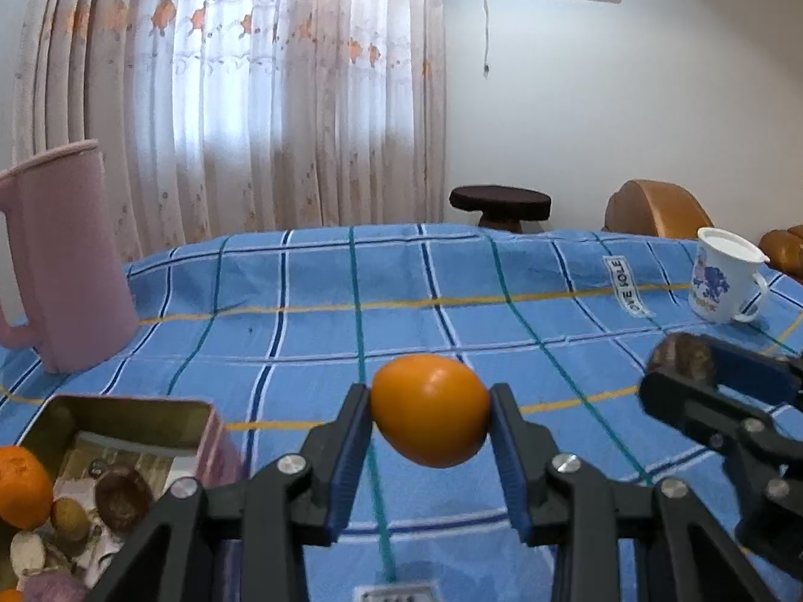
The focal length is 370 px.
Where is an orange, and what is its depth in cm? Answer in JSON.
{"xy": [428, 401], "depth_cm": 10.0}
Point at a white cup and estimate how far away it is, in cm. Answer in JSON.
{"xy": [726, 276], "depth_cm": 32.3}
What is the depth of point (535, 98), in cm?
214.0
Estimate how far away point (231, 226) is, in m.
1.101
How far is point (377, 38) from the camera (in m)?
1.511
